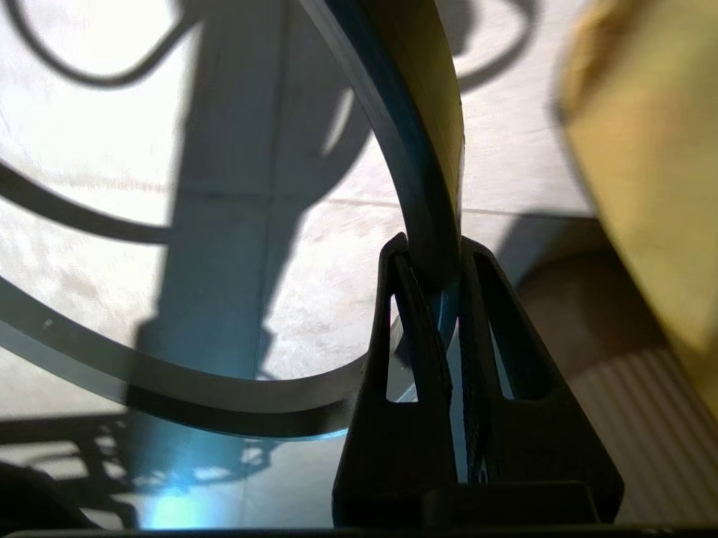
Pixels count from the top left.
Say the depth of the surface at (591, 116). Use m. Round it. 0.26 m
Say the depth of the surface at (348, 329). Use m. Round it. 0.44 m
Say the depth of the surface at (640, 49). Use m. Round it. 0.22 m
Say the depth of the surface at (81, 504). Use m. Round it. 0.54 m
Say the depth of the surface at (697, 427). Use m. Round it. 0.27 m
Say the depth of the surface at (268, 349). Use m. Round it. 0.44 m
